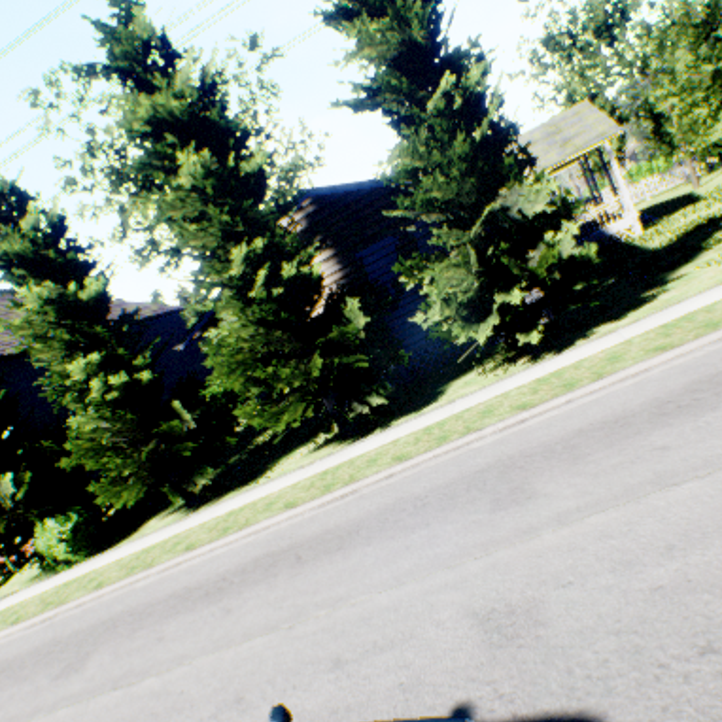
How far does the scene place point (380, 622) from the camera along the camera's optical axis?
260 inches

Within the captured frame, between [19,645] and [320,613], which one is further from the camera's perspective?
[19,645]

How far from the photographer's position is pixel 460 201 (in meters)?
14.1

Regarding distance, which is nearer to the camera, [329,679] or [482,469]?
[329,679]

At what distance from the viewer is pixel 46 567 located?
751 inches

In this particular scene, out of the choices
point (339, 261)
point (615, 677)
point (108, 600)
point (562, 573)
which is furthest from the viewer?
point (339, 261)

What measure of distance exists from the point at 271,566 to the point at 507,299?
7.55 m

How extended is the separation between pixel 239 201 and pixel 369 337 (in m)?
4.79

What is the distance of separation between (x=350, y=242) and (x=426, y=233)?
2.38m

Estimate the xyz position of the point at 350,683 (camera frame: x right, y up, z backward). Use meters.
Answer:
(-0.09, -3.23, -5.80)

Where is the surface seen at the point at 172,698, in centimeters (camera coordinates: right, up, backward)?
(-230, -420, -744)

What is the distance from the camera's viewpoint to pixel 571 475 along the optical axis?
766 cm

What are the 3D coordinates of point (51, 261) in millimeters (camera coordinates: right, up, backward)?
(-7844, 2457, -17027)

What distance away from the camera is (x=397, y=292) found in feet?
63.6

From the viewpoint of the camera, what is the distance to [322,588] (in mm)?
8271

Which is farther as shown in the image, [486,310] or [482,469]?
[486,310]

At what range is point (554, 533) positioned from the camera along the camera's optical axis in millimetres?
6473

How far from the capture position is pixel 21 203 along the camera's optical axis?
17756 millimetres

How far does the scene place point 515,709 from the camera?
4.35 m

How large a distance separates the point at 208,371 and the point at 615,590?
36196 mm

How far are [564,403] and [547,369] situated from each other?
2.48 m

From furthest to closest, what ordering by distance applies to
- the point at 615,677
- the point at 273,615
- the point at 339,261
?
the point at 339,261, the point at 273,615, the point at 615,677

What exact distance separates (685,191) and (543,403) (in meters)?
32.5
